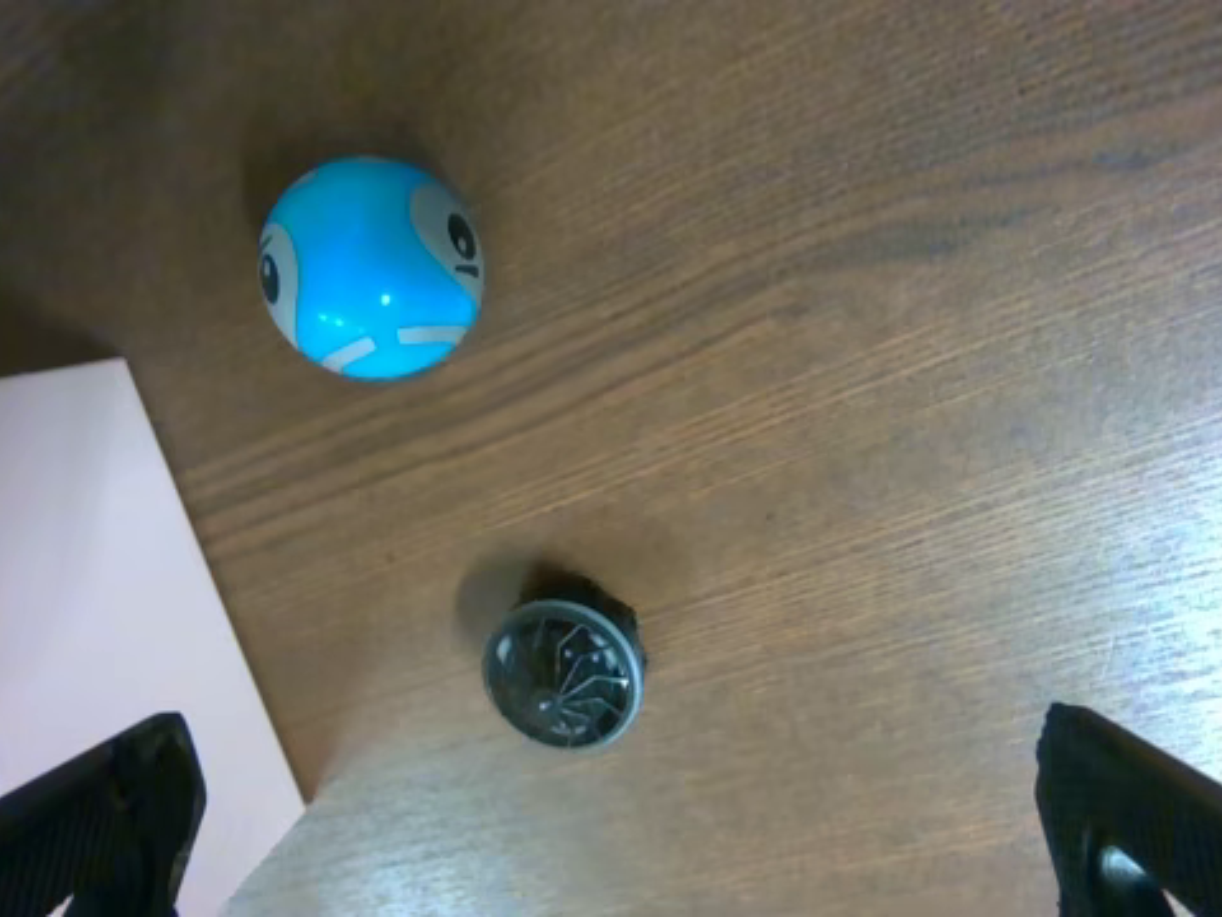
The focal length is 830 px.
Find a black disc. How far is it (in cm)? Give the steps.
Position in the image: (566, 673)
Edge pixels: (502, 618), (635, 712)
Apparent size = sqrt((635 - 502)^2 + (712 - 618)^2) = 163 px
Physical size ≈ 5.1 cm
Depth = focal length * physical size / apparent size = 830 * 5.1 / 163 = 26.0 cm
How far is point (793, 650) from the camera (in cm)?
26.7
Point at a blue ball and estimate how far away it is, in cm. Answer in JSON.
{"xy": [370, 266], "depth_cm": 20.7}
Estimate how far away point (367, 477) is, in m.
0.286
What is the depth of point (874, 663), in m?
0.262
